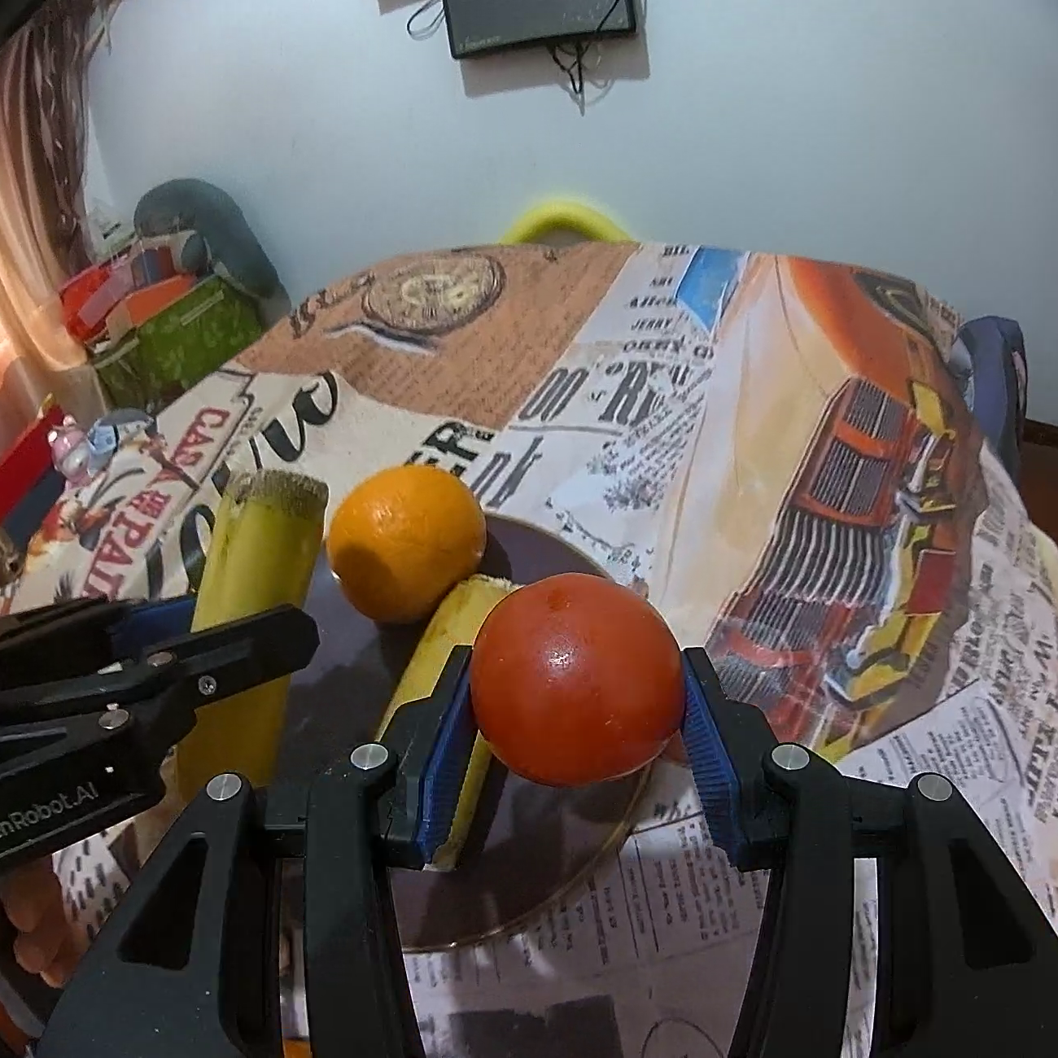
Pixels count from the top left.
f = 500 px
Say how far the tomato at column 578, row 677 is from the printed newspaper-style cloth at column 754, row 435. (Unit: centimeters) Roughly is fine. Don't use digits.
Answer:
Twenty centimetres.
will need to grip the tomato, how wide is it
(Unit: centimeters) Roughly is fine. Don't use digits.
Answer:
Four centimetres.
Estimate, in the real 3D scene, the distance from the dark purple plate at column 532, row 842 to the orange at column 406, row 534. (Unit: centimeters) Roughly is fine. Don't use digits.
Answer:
Eleven centimetres.
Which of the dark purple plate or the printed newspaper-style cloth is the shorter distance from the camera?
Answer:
The dark purple plate.
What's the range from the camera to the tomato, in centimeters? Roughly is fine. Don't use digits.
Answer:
Nine centimetres.
